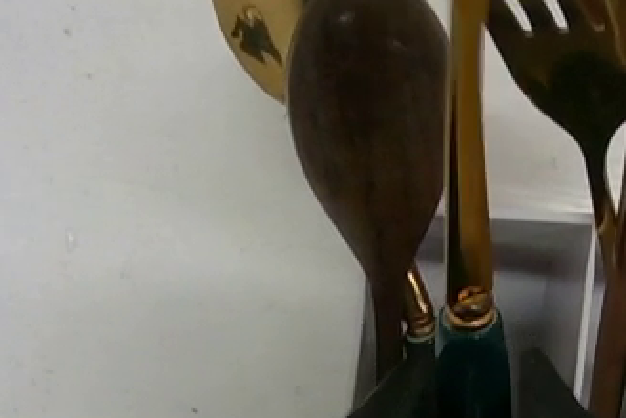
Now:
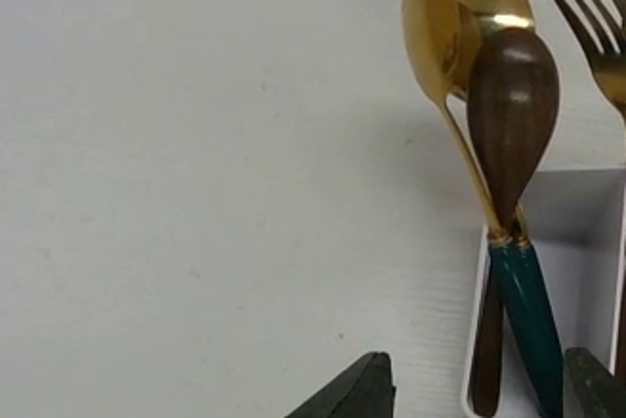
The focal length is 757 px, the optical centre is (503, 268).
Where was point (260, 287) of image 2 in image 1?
[77, 342]
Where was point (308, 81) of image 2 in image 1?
[134, 24]
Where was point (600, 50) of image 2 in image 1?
[525, 28]
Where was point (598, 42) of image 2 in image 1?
[520, 14]
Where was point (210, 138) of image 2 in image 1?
out of view
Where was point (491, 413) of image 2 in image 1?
out of view
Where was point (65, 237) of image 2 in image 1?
out of view
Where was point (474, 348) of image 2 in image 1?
out of view
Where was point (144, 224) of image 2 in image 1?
out of view
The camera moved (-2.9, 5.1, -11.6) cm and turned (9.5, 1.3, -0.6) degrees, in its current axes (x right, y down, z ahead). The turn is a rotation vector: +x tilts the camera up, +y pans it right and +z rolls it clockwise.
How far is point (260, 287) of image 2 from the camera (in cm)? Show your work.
In image 1: (77, 342)
Lens distortion: small
Without the rotation = (77, 342) rotated by (-9.5, -1.3, 0.6) degrees = (39, 469)
Disparity in x = 39 - 260 = -221 px
Pixels from centre = 39 - 503 = -464 px
Depth = (focal length × move right - pixels from centre × move ahead) / disparity = (757 × (-2.9) - (-464) × (-11.6)) / (-221) = (-2195.3 - 5382.4) / (-221) = -7577.7 / (-221) = 34.3 cm
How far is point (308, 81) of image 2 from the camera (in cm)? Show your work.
In image 1: (134, 24)
Lens distortion: small
Without the rotation = (134, 24) rotated by (-9.5, -1.3, 0.6) degrees = (129, 151)
Disparity in x = 129 - 308 = -179 px
Pixels from centre = 129 - 503 = -374 px
Depth = (focal length × move right - pixels from centre × move ahead) / disparity = (757 × (-2.9) - (-374) × (-11.6)) / (-179) = (-2195.3 - 4338.4) / (-179) = -6533.7 / (-179) = 36.5 cm
